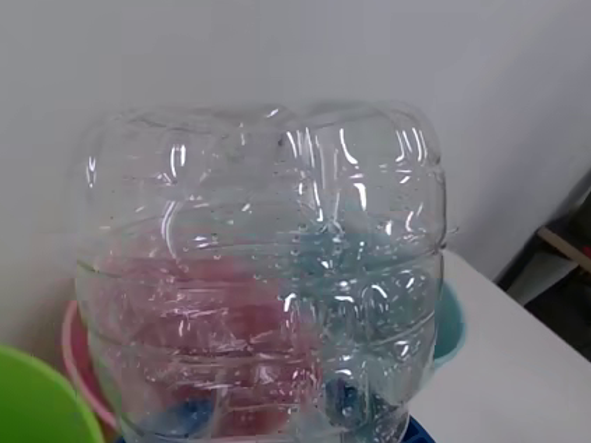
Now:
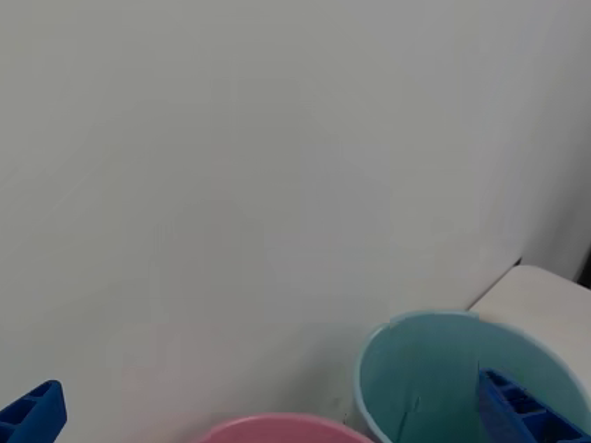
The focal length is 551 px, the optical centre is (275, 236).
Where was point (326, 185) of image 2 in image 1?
[306, 86]
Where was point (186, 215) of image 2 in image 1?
[190, 57]
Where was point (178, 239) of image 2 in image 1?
[177, 76]
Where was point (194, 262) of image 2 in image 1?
[183, 103]
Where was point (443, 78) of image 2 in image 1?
[427, 36]
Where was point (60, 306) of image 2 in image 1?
[69, 90]
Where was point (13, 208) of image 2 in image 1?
out of view
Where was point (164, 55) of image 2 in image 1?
out of view
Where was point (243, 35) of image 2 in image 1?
out of view
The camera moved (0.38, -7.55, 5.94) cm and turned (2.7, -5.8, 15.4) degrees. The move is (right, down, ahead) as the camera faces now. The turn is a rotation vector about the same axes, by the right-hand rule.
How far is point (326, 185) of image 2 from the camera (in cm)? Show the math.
Same point in image 1: (306, 86)
Lens distortion: small
Without the rotation = (306, 86) rotated by (-2.7, 5.8, -15.4) degrees = (324, 102)
Parallax in y = 102 − 185 = -83 px
Pixels from centre = 102 − 236 = -134 px
Depth = (focal length × move down − pixels from centre × move ahead) ÷ parallax = (551 × (-7.55) − (-134) × 5.94) ÷ (-83) = (-4160.05 − (-795.96)) ÷ (-83) = -3364.09 ÷ (-83) = 40.5 cm
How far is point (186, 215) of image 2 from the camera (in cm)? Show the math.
Same point in image 1: (190, 57)
Lens distortion: small
Without the rotation = (190, 57) rotated by (-2.7, 5.8, -15.4) degrees = (207, 108)
Parallax in y = 108 − 215 = -107 px
Pixels from centre = 108 − 236 = -128 px
Depth = (focal length × move down − pixels from centre × move ahead) ÷ parallax = (551 × (-7.55) − (-128) × 5.94) ÷ (-107) = (-4160.05 − (-760.32)) ÷ (-107) = -3399.73 ÷ (-107) = 31.8 cm
